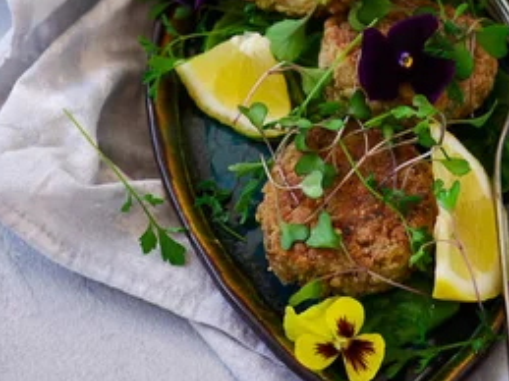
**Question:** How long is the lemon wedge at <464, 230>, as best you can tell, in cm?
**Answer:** 6.5 cm

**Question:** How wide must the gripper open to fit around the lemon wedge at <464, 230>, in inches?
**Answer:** 0.9 in

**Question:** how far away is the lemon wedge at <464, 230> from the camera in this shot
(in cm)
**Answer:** 82.6 cm

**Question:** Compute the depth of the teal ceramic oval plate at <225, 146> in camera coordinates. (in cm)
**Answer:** 87.9 cm

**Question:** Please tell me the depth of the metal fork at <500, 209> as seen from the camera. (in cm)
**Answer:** 83.3 cm

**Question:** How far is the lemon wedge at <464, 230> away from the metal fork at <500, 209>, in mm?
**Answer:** 17 mm

